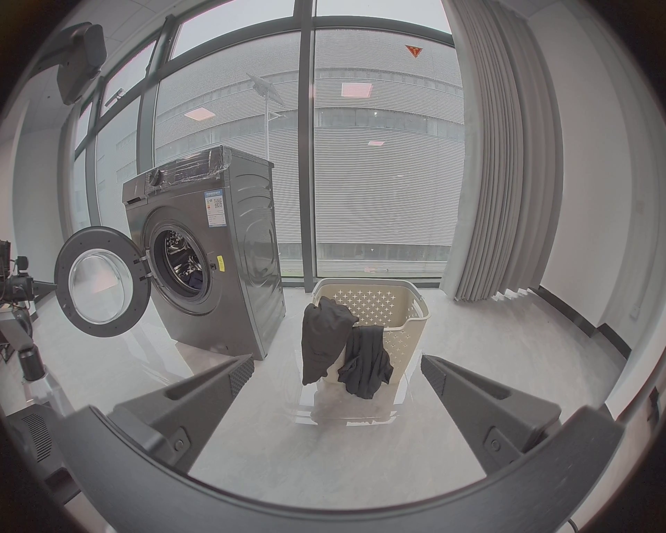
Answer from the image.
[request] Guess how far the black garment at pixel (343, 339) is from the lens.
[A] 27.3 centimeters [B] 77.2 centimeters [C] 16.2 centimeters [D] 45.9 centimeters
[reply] D
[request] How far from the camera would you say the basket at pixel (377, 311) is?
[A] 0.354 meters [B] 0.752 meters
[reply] B
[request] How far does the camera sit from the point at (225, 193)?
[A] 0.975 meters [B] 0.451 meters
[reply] B
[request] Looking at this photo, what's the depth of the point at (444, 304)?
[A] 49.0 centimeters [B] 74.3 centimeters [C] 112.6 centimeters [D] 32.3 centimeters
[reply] C
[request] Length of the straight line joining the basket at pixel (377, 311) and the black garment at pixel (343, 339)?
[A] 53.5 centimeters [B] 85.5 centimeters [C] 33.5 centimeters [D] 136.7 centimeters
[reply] C
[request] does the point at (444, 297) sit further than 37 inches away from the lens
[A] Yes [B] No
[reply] A
